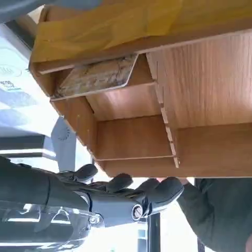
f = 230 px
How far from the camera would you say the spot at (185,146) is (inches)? 11
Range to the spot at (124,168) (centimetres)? 29
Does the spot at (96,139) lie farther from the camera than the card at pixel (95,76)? yes
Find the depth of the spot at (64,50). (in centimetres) 18
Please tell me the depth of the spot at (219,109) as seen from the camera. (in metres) 0.25
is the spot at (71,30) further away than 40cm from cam no
